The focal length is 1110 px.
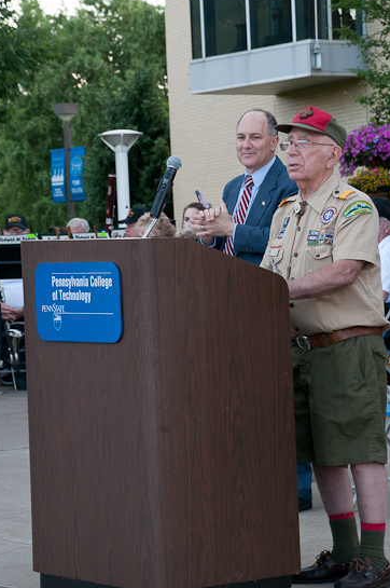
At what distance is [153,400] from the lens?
384 cm

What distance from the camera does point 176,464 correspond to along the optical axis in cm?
386

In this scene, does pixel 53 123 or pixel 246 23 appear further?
pixel 53 123

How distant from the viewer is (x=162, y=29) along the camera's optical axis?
55.2m

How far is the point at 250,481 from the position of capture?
4026mm

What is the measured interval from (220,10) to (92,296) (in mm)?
23180

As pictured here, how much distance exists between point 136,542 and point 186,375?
0.61 meters

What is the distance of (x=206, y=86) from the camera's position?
26729 mm

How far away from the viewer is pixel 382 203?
34.4ft

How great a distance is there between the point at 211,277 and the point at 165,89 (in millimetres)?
46702

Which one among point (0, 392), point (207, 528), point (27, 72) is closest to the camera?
point (207, 528)

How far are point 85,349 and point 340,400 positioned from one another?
3.33ft

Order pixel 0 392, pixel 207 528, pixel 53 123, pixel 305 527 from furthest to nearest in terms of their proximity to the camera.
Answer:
pixel 53 123
pixel 0 392
pixel 305 527
pixel 207 528

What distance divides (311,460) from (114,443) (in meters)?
0.88

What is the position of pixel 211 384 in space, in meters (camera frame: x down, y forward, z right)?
(0.32, 3.94, 0.06)

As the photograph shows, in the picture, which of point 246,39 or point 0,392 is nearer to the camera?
point 0,392

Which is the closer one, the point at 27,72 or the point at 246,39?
the point at 27,72

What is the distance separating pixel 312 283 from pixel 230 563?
108 centimetres

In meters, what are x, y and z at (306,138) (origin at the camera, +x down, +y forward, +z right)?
(-0.63, 4.50, 0.45)

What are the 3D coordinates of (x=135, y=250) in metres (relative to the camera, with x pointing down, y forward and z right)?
(-0.15, 3.86, -0.21)

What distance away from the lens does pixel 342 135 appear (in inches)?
179

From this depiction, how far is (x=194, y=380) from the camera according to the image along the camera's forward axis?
3.90 meters

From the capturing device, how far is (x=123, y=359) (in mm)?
3931
